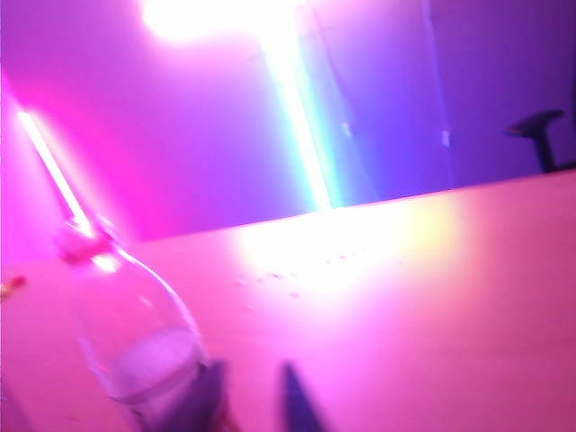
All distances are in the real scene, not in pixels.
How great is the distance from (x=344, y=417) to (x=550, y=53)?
167.2 centimetres

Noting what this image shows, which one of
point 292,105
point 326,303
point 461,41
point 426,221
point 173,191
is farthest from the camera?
point 173,191

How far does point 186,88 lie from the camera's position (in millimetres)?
2050

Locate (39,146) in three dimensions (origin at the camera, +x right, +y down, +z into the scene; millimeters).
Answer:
(-1530, -413, 2477)

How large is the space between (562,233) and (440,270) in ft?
0.49

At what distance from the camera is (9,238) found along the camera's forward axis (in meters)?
2.23

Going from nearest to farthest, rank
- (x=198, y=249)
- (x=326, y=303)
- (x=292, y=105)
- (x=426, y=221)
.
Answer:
(x=326, y=303)
(x=426, y=221)
(x=198, y=249)
(x=292, y=105)

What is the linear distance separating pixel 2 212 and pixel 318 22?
191.7 cm

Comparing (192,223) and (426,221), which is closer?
(426,221)

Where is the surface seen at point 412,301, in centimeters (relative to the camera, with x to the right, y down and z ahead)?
(13.3, 9.6, 45.5)

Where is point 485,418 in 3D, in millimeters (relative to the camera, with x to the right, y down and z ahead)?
(142, 150, 303)

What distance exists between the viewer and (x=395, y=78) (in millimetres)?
1734

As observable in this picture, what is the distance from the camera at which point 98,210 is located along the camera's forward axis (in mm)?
2568

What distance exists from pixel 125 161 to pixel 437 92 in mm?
1702

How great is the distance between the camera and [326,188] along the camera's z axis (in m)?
2.02

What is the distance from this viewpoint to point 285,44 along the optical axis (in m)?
1.82

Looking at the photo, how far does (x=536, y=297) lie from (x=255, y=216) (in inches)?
73.47

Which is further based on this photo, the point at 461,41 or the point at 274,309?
the point at 461,41

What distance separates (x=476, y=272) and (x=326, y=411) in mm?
239

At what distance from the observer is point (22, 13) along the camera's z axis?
218.4cm

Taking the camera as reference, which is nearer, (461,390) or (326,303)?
(461,390)

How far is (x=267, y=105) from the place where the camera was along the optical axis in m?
1.95

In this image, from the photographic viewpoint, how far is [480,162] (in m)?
1.74
